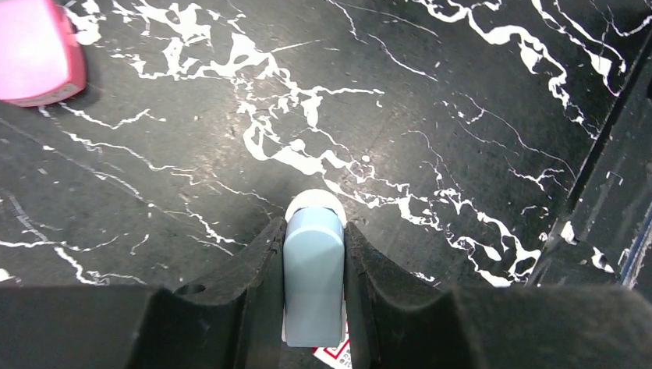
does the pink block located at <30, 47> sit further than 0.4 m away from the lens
No
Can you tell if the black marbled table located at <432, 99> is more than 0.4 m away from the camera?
No
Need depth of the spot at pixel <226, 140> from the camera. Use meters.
0.193
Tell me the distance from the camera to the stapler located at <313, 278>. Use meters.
0.118
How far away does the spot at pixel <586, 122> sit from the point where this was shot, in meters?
0.249
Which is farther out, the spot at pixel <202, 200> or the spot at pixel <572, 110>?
spot at pixel <572, 110>
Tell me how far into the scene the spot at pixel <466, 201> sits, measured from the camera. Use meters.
0.227
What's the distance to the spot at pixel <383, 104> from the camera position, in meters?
0.214
